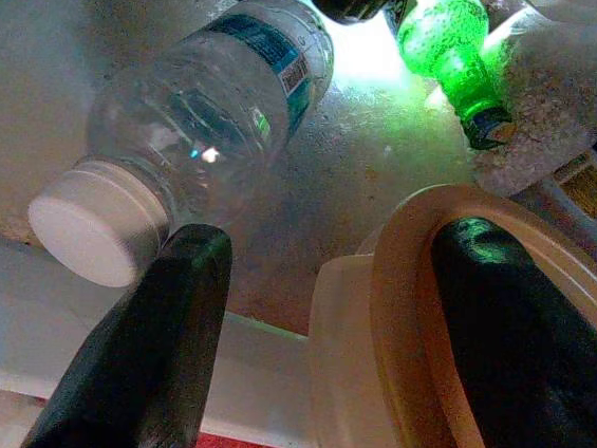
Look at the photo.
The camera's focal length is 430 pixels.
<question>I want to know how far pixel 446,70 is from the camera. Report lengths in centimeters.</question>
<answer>about 27.7 cm</answer>
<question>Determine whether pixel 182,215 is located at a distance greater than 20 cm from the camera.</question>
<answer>nope</answer>
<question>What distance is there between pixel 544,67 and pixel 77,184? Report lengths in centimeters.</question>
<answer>about 26.6 cm</answer>
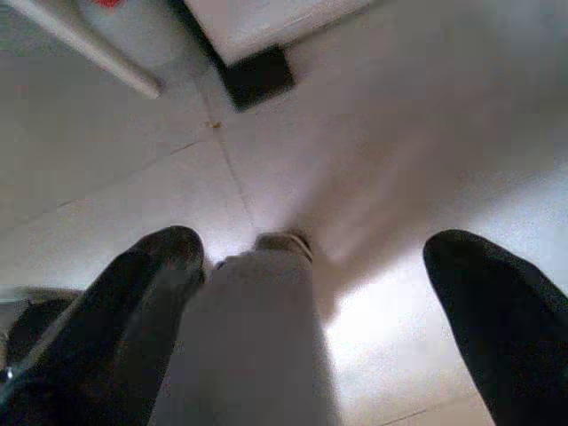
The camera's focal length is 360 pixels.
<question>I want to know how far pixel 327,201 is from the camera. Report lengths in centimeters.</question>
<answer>about 58.2 cm</answer>
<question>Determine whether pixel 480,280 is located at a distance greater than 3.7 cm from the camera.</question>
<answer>yep</answer>
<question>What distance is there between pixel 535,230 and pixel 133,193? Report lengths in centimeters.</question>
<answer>about 65.0 cm</answer>
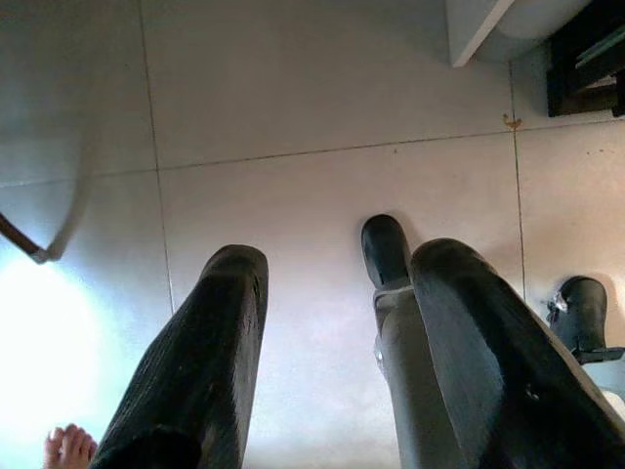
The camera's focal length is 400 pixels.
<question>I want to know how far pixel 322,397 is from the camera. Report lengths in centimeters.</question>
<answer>about 66.2 cm</answer>
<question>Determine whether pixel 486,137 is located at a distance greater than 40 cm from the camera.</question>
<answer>yep</answer>
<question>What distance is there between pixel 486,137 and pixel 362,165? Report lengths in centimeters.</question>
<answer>about 19.4 cm</answer>
